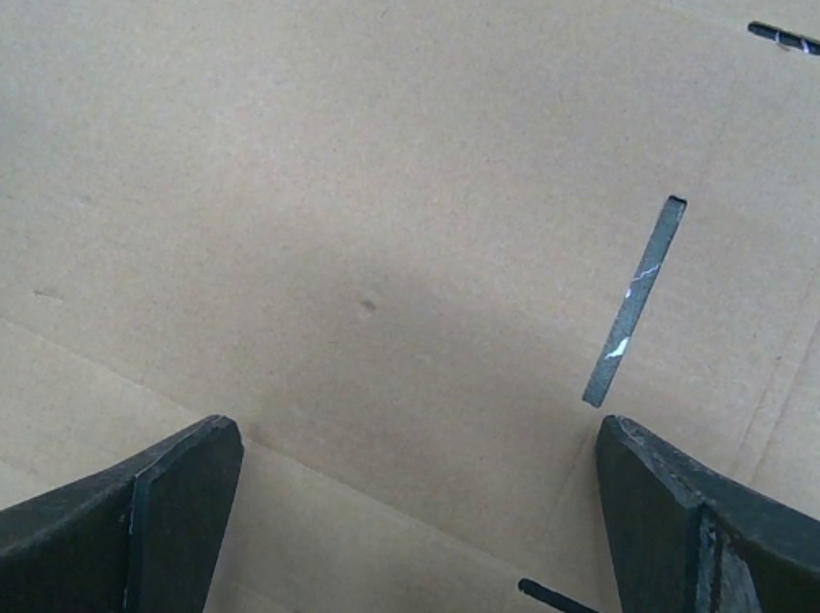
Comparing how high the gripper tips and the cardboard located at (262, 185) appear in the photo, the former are lower.
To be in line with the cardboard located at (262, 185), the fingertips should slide 4 cm left.
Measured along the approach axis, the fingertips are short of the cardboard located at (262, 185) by 6 cm.
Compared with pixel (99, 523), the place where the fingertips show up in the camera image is higher.
